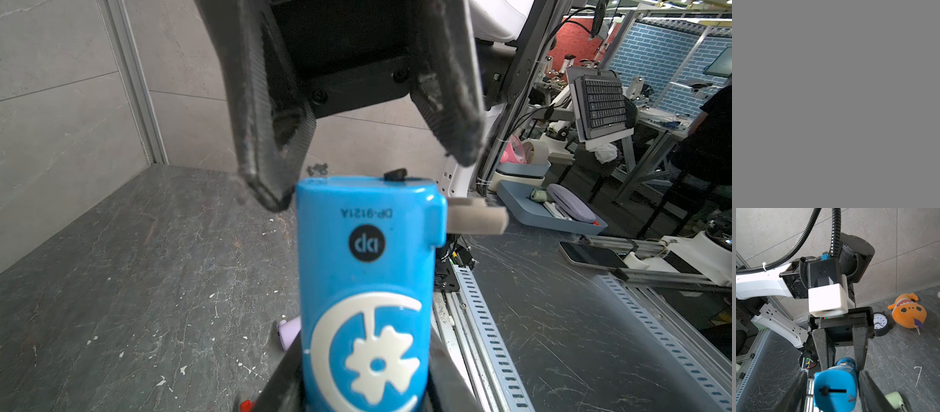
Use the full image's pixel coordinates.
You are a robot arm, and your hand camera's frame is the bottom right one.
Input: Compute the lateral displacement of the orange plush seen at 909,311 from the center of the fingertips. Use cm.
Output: Right by 28.4 cm.
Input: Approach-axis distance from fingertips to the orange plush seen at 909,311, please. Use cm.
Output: 33.0 cm.
